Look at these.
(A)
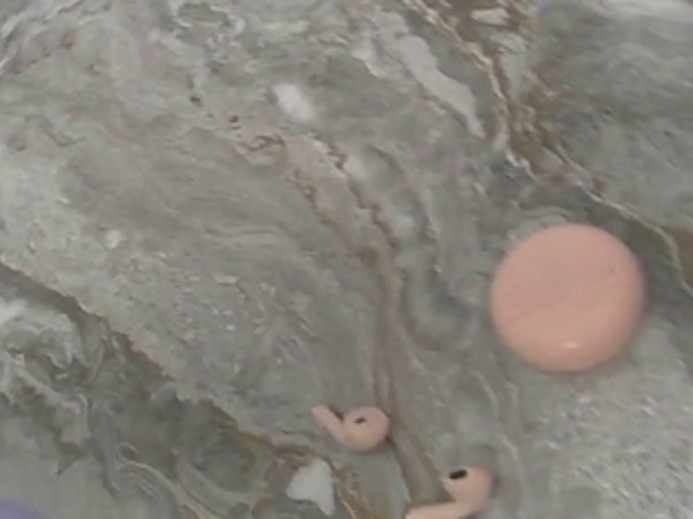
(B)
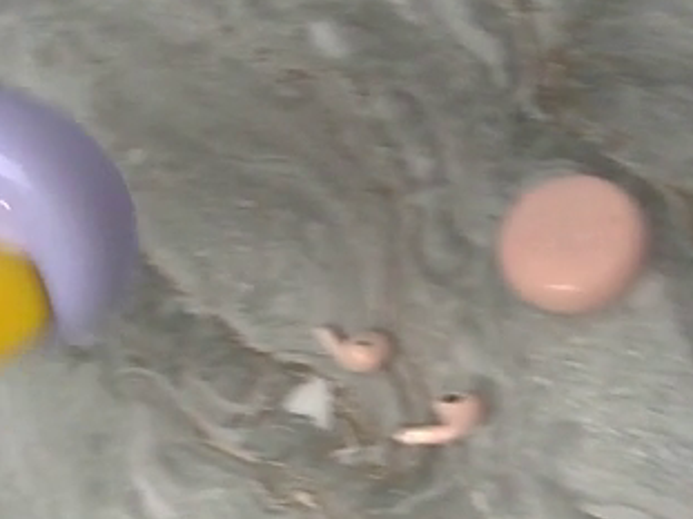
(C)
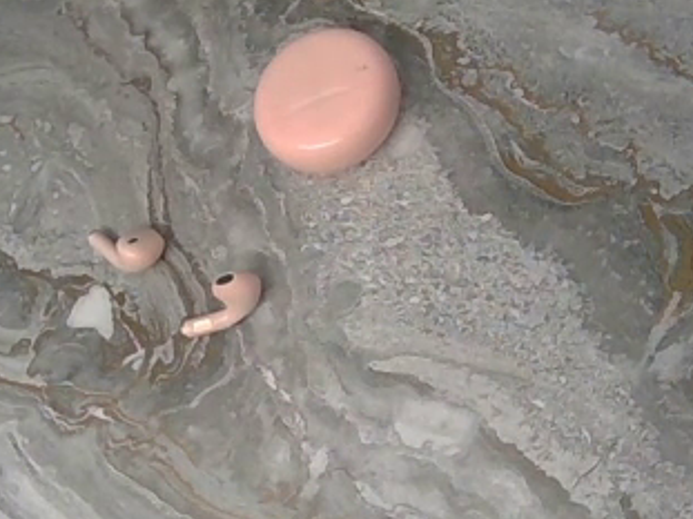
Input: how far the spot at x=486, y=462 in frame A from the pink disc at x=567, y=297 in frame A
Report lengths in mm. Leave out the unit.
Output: 61
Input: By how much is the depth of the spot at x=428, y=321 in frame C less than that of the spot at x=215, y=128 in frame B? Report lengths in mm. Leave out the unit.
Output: 162
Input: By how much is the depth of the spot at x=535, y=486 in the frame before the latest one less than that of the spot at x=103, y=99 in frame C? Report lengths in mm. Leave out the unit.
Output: 56
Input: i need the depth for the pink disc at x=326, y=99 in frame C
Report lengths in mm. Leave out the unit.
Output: 276
